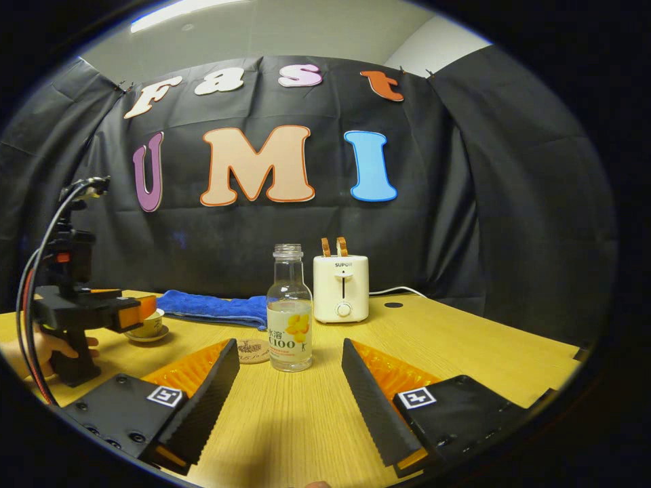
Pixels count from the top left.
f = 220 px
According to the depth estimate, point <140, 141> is 564 mm from the camera.
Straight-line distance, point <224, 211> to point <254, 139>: 315 mm.
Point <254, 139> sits 656 mm from the camera.
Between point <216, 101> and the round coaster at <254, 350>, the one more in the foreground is the round coaster at <254, 350>.
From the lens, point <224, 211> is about 648 mm away.
